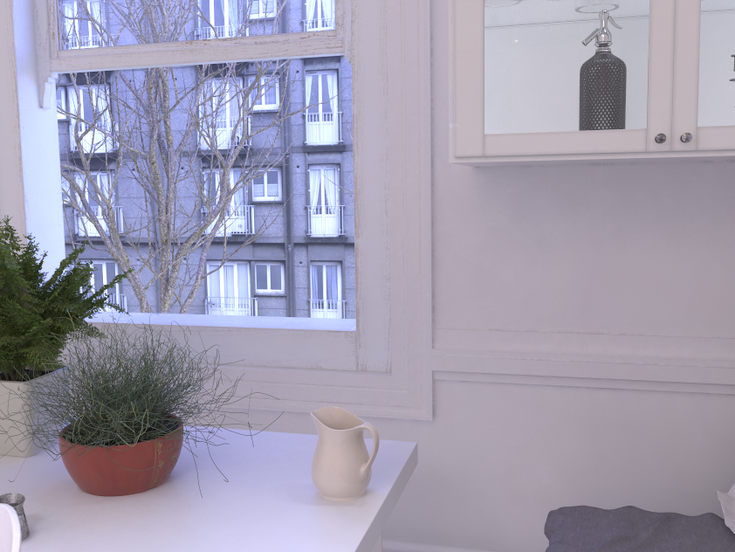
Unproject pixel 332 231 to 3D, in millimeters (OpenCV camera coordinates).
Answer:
(-253, -315, 5520)

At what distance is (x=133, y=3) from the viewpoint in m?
2.25

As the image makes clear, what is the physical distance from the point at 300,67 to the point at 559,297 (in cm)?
396

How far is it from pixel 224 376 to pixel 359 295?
0.45m

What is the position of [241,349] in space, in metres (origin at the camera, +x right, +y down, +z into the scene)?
(-0.35, 0.21, 2.17)

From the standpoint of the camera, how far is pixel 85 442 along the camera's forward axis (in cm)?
143

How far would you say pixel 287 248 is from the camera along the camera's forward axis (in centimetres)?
562

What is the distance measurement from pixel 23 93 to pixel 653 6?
5.80 ft

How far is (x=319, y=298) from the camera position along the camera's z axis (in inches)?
220

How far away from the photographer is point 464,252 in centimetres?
195

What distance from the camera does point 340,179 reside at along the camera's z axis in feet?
17.9

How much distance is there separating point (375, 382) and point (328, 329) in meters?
0.19

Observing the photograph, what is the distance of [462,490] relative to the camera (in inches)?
79.6

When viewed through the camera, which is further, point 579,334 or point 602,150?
point 579,334

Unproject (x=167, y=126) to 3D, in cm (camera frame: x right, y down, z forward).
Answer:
(-95, -71, 363)

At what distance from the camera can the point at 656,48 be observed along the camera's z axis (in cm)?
142

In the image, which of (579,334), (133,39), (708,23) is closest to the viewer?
(708,23)

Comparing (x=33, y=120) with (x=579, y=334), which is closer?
(x=579, y=334)

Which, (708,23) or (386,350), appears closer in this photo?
(708,23)

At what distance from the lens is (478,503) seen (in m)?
2.02

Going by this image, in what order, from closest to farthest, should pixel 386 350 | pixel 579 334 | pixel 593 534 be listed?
1. pixel 593 534
2. pixel 579 334
3. pixel 386 350

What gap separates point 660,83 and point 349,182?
4.09 metres

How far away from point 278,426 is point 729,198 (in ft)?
4.18
